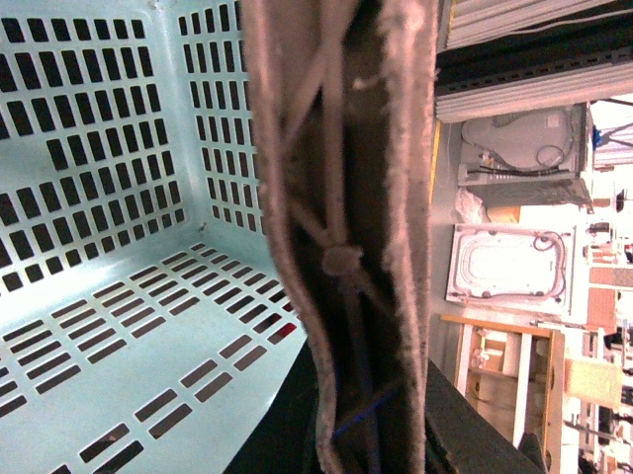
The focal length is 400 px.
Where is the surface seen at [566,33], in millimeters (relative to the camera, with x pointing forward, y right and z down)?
(696, 445, -372)

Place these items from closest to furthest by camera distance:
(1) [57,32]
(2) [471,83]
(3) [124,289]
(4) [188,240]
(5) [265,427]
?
(5) [265,427], (1) [57,32], (3) [124,289], (4) [188,240], (2) [471,83]

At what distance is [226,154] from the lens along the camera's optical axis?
1.086ft

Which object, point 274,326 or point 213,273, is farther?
point 213,273

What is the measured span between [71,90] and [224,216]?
149 mm

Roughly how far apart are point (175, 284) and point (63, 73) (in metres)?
0.168

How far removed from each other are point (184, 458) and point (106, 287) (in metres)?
0.168

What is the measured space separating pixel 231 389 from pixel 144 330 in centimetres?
8.3

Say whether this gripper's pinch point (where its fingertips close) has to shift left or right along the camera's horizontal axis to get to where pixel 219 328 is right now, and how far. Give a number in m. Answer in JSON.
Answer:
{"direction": "left", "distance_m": 0.078}

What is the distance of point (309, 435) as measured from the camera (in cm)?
6.7

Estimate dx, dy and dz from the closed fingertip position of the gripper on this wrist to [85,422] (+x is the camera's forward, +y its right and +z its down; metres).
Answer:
(0.115, -0.137, 0.079)

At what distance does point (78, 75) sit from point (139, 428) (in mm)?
233

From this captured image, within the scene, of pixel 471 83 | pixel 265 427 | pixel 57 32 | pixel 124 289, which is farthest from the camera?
pixel 471 83

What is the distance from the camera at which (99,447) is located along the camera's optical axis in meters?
0.206

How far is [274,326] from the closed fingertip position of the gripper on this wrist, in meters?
0.189

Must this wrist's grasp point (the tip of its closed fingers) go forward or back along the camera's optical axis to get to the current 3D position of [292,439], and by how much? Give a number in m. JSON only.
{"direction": "back", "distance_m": 0.036}

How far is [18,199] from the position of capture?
26.4 cm

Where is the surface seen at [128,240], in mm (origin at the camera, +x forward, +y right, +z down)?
(327, -157, -1)

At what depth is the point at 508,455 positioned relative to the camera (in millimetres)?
62

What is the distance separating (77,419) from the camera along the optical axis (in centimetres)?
21.8

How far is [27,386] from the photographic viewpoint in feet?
0.769

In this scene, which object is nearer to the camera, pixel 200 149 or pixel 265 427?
pixel 265 427

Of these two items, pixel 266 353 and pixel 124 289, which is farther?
pixel 124 289

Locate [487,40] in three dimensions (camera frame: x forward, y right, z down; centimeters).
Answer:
(79.4, 34.6, -40.8)

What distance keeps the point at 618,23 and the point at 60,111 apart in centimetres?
81.9

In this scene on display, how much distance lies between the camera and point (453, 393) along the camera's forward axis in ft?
0.249

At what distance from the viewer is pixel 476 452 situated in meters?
0.062
